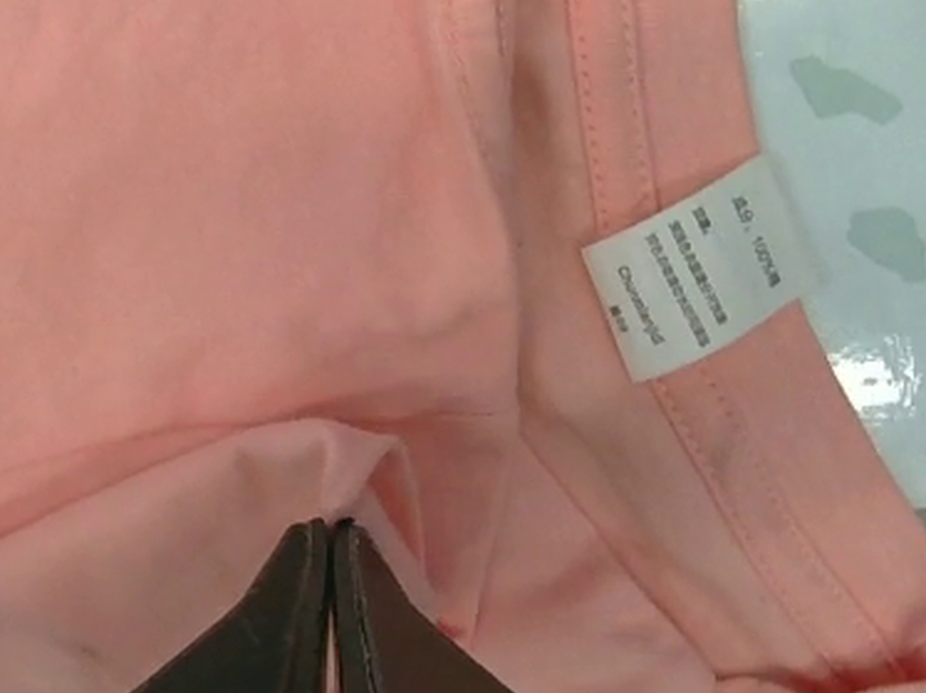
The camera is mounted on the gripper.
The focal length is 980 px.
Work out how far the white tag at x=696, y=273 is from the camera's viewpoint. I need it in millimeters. 160 millimeters
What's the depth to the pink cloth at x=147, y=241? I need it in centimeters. 17.7 centimeters
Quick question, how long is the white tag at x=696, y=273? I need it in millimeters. 34 millimeters
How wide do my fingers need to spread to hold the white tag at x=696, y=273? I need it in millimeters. 24 millimeters
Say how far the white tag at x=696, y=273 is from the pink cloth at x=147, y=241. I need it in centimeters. 9.6 centimeters
